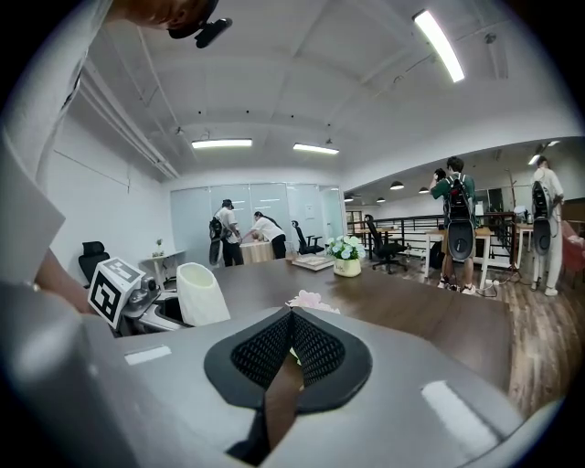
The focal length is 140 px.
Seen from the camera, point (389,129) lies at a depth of 249.4 cm.
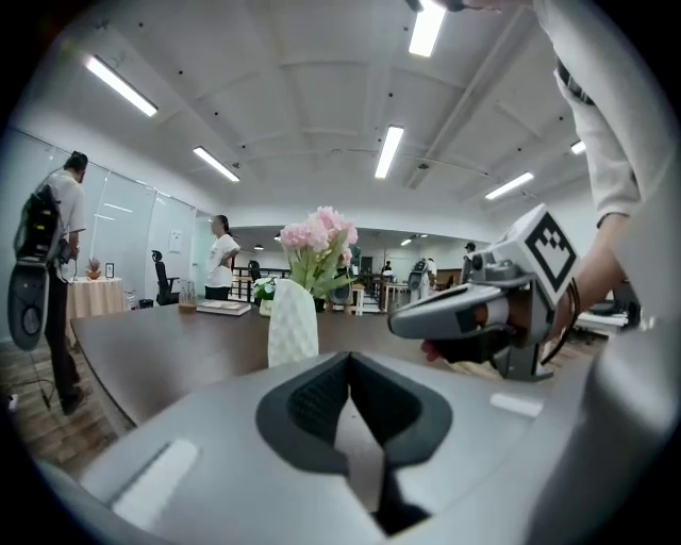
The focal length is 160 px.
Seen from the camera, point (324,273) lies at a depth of 24.3 cm.
